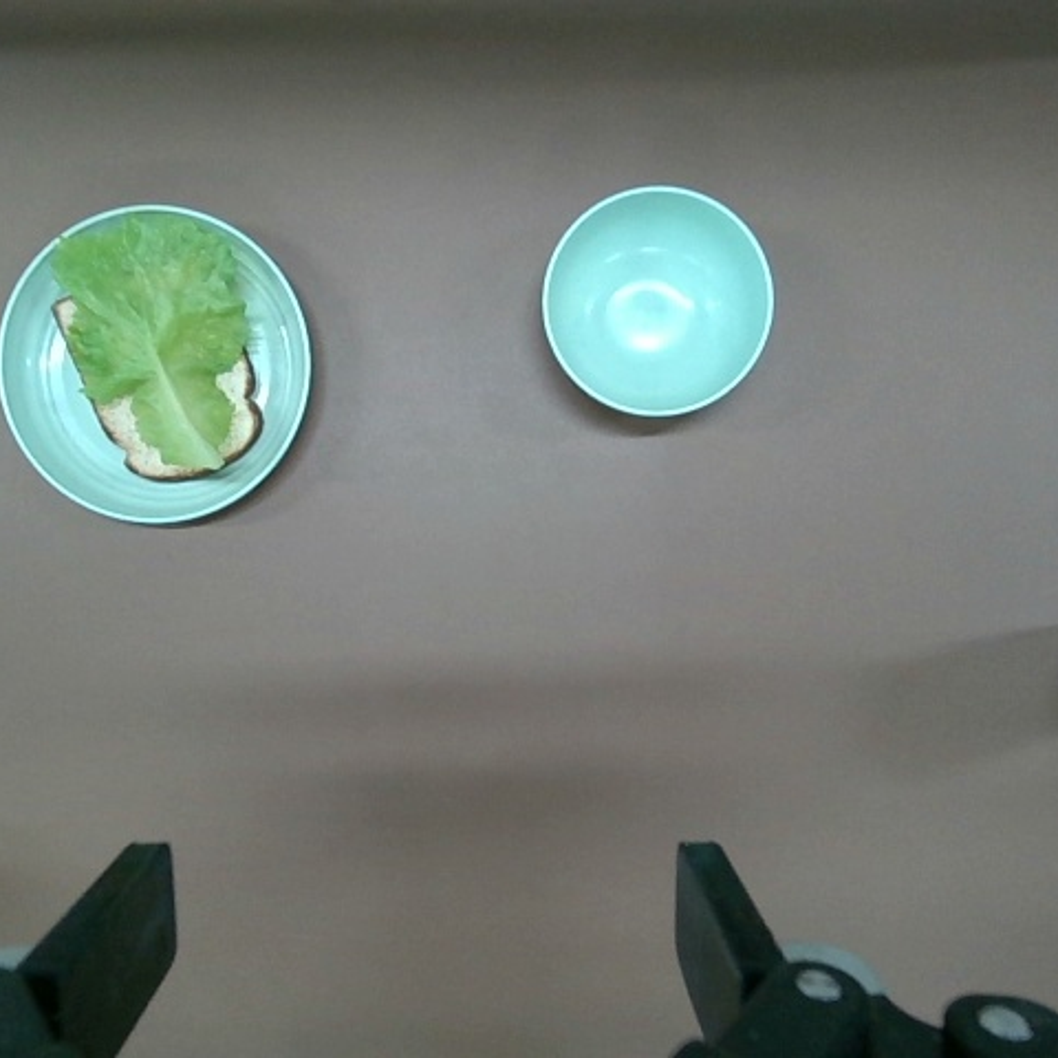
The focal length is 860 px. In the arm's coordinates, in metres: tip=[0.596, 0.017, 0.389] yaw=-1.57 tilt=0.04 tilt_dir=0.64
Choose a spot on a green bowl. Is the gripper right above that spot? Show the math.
Green bowl: pixel (657, 287)
Going straight down, the gripper lands at: (479, 598)
Error right in the image: about 0.115 m
Error up in the image: about 0.195 m
Image right, in the arm's axes = (cos(yaw), sin(yaw)) = (cos(-1.57), sin(-1.57)) = (0.001, -1.000)
Image up, in the arm's axes = (-sin(yaw), cos(yaw)) = (1.000, 0.001)
Move = error right * image right + error up * image up = 0.115 * (0.001, -1.000) + 0.195 * (1.000, 0.001) = (0.195, -0.115) m
New position = tip + move = (0.596, 0.017) + (0.195, -0.115) = (0.791, -0.098) m
Length of the move = sqrt(0.195^2 + (-0.115)^2) = 0.226 m
Lined up (within 0.02 m)? 0.226 >= 0.02, so no
